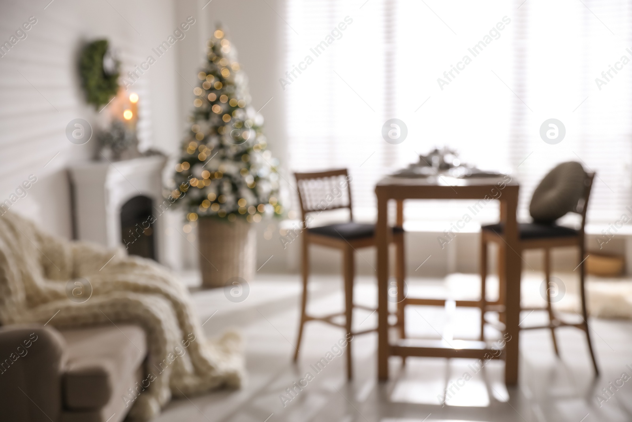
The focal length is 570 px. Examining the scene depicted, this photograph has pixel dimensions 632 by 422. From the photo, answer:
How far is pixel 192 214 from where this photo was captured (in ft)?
14.2

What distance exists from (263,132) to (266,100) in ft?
0.94

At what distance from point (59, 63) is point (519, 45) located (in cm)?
354

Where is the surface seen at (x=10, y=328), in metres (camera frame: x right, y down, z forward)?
(-0.98, 0.38, 1.82)

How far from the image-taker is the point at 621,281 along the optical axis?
4.38 m

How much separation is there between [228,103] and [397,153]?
1.54 meters

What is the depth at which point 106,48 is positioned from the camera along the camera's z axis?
141 inches

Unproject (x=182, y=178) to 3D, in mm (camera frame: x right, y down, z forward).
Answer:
(-1025, -249, 4359)

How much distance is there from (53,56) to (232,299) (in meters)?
1.99

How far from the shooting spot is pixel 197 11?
16.4 feet

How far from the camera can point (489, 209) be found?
491cm

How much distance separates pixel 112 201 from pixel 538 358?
262 centimetres

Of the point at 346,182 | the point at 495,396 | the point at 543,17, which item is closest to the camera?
the point at 495,396

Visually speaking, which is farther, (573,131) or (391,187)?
(573,131)

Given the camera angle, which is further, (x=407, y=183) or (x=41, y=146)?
(x=41, y=146)

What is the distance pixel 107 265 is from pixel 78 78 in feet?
4.49

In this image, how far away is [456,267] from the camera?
490 cm

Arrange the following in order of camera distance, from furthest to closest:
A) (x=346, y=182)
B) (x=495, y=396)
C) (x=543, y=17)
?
(x=543, y=17) → (x=346, y=182) → (x=495, y=396)

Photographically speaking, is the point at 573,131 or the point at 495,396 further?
the point at 573,131

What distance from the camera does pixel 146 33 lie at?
14.6 feet

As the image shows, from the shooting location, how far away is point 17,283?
224 centimetres

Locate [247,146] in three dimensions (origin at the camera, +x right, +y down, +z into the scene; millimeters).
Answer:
(-534, -502, 4391)

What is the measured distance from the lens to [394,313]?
300 cm
